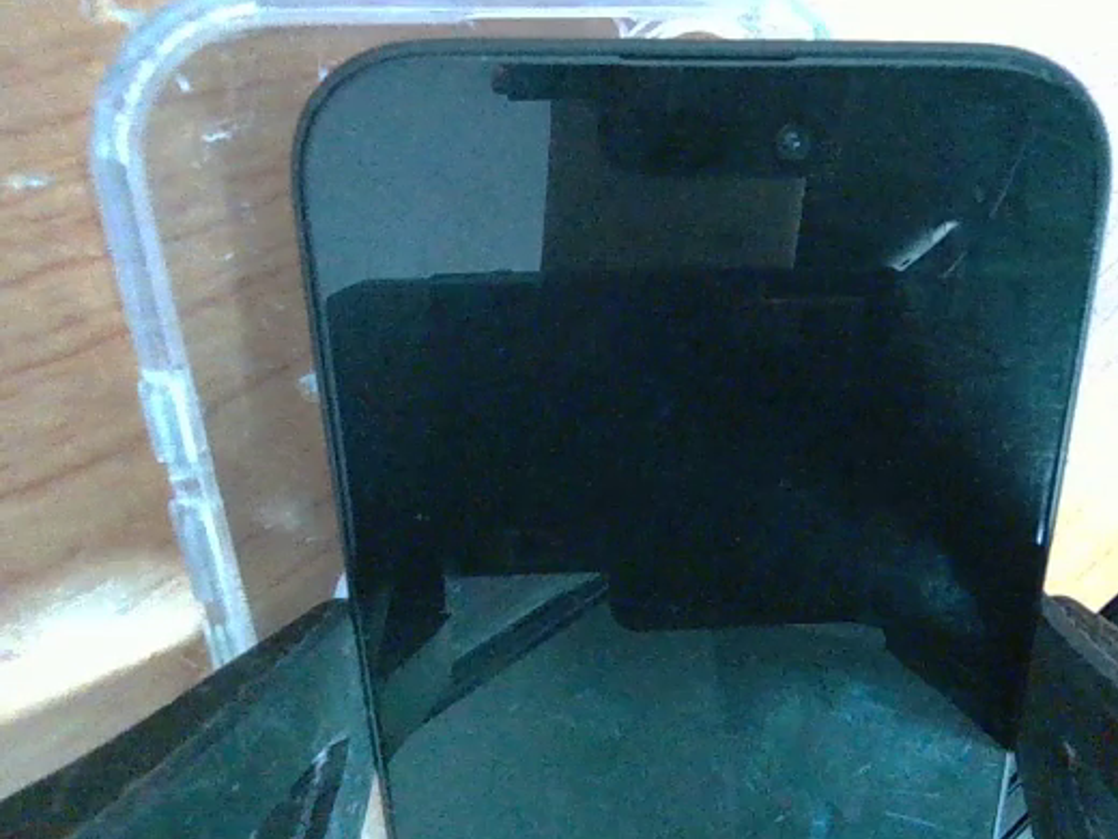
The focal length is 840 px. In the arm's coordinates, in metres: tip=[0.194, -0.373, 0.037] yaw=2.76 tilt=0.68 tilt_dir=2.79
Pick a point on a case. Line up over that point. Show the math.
Case: pixel (207, 87)
Spot straight below the gripper: (692, 650)
Gap right in the image ≈ -0.031 m
Gap up in the image ≈ 0.062 m
Image right, in the arm's axes = (cos(yaw), sin(yaw)) = (cos(2.76), sin(2.76)) = (-0.928, 0.372)
Image up, in the arm's axes = (-sin(yaw), cos(yaw)) = (-0.372, -0.928)
Move = gap right × image right + gap up × image up = -0.031 × (-0.928, 0.372) + 0.062 × (-0.372, -0.928) = (0.006, -0.069) m
New position = tip + move = (0.194, -0.373) + (0.006, -0.069) = (0.200, -0.442) m
Length of the move = √(0.006² + (-0.069)²) = 0.069 m
Lined up before the move (within 0.02 m)? 0.069 ≥ 0.02, so no
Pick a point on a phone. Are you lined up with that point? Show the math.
Phone: pixel (699, 330)
Spot straight below the gripper: (692, 650)
Gap right in the image ≈ -0.001 m
Gap up in the image ≈ 0.040 m
Image right, in the arm's axes = (cos(yaw), sin(yaw)) = (cos(2.76), sin(2.76)) = (-0.928, 0.372)
Image up, in the arm's axes = (-sin(yaw), cos(yaw)) = (-0.372, -0.928)
Move = gap right × image right + gap up × image up = -0.001 × (-0.928, 0.372) + 0.040 × (-0.372, -0.928) = (-0.014, -0.037) m
New position = tip + move = (0.194, -0.373) + (-0.014, -0.037) = (0.180, -0.410) m
Length of the move = √((-0.014)² + (-0.037)²) = 0.040 m
Lined up (within 0.02 m)? 0.040 ≥ 0.02, so no
